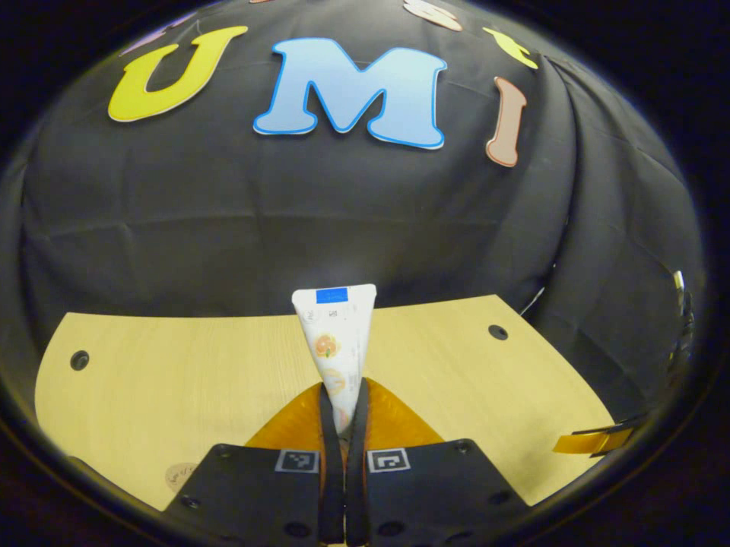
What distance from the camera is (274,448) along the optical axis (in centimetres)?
6.4

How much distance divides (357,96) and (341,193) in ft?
0.825

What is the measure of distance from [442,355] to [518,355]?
0.642 feet

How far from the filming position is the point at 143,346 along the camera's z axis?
0.265 m

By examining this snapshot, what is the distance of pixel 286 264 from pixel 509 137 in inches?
28.53

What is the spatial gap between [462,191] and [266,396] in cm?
64.7

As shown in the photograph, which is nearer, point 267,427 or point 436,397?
point 267,427

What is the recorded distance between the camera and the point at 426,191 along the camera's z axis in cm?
52.9

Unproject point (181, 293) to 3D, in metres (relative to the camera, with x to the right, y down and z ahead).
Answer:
(-0.448, 0.056, 0.465)

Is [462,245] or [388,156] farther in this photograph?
[462,245]

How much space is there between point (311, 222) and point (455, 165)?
38.2cm

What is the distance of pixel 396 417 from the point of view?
0.315 ft

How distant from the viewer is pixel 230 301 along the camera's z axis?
0.529m

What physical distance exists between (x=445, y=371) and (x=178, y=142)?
717 millimetres

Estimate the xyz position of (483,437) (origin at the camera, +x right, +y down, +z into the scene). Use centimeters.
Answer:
(18.4, 27.3, 24.3)

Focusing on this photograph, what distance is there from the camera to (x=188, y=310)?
1.630ft

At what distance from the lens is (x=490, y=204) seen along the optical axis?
60.0 cm

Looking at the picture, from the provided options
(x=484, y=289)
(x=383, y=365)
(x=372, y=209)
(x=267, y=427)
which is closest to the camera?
(x=267, y=427)

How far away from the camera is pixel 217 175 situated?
0.378 metres

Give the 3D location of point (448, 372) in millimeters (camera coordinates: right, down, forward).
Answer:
(148, 194, 369)

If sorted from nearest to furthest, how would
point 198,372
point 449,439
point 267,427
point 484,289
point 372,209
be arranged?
point 267,427 → point 449,439 → point 198,372 → point 372,209 → point 484,289

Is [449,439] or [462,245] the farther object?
[462,245]

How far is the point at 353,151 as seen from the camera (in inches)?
17.19
